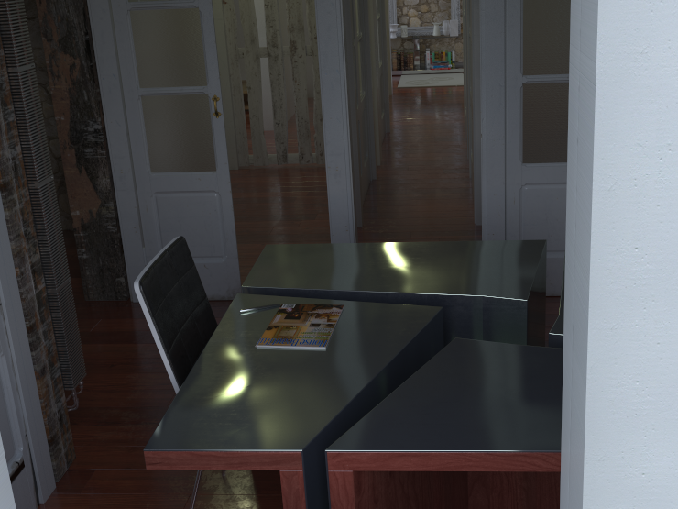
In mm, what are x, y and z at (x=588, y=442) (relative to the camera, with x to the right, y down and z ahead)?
(405, 304, 1319)

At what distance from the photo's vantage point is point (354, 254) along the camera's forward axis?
324 cm

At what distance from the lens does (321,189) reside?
6486 millimetres

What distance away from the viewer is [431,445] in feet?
6.55

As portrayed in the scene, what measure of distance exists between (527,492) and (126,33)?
9.54ft

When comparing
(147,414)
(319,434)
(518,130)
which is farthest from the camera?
(518,130)

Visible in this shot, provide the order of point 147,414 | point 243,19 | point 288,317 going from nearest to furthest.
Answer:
point 288,317, point 147,414, point 243,19

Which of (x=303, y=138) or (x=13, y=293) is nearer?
(x=13, y=293)

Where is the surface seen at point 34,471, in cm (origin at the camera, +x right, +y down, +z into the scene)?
(-105, 75, 295)

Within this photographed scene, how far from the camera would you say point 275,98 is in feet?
23.0

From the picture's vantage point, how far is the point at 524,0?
379 cm

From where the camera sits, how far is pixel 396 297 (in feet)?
9.42

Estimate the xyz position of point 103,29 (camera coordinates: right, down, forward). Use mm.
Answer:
(-1178, -1127, 4073)

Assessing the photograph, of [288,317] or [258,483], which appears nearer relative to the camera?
[288,317]

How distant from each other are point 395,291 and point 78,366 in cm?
126

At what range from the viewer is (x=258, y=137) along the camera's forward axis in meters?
7.15

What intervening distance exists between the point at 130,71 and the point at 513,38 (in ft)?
6.35

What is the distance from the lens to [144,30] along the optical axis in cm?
408

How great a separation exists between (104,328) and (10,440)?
153 centimetres

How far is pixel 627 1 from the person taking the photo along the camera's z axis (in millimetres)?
1067

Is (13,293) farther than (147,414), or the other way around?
(147,414)

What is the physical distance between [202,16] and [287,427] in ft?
8.34

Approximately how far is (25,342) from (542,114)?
257cm
